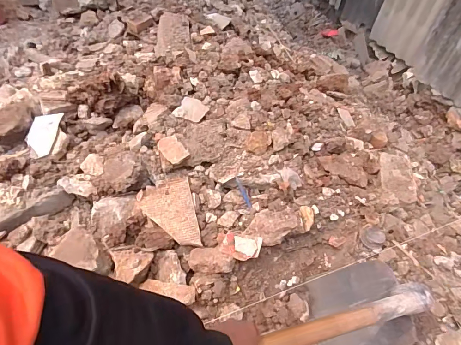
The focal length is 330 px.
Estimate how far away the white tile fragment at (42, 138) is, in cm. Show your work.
Edge pixels: (53, 113), (38, 158)
True span: about 13.8 cm
Span in pixels = sqrt((53 - 38)^2 + (158 - 113)^2) = 47 px
Depth = focal length * true span / span in pixels = 330 * 13.8 / 47 = 96.9 cm
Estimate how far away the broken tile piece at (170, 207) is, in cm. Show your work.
Edge pixels: (166, 179), (181, 245)
True span: about 16.1 cm
Span in pixels = sqrt((181 - 166)^2 + (245 - 179)^2) = 68 px
Depth = focal length * true span / span in pixels = 330 * 16.1 / 68 = 78.1 cm
